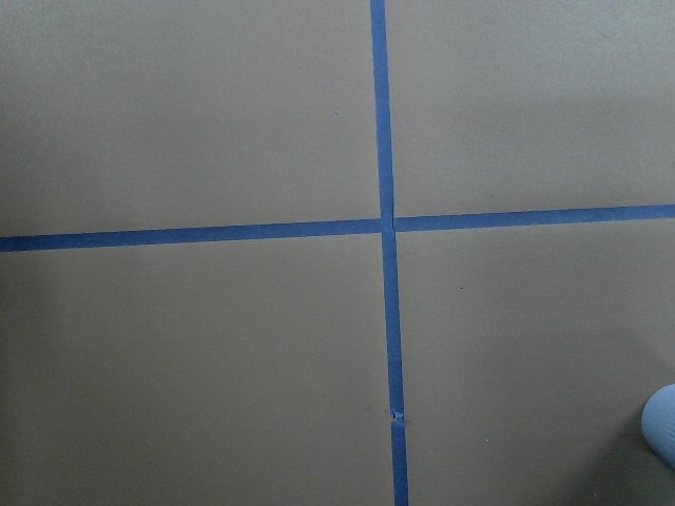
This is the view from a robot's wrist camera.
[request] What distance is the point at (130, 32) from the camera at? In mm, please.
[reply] Approx. 336 millimeters
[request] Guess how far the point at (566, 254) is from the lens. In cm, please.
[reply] Approx. 34.8 centimeters
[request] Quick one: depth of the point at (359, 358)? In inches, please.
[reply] Approx. 13.6 inches
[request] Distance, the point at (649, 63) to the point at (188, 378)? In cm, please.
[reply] Approx. 39.4 centimeters
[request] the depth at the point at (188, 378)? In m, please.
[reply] Approx. 0.341 meters
